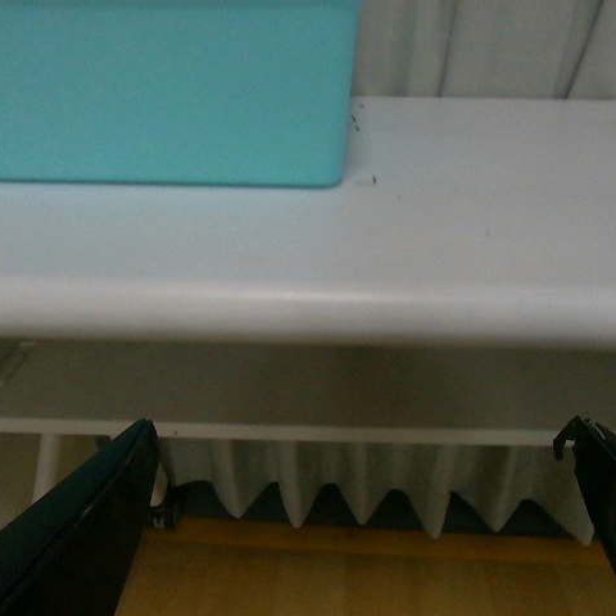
Input: Gripper-to-turquoise plastic storage bin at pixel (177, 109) alignment offset, please. (Unit: centimetres) Format: JSON Count right and down as positive.
Output: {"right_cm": -8.7, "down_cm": -2.4}
Input: How far forward until the jaws are level with the turquoise plastic storage bin? (Unit: centimetres) Format: JSON
Output: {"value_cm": 24.6}
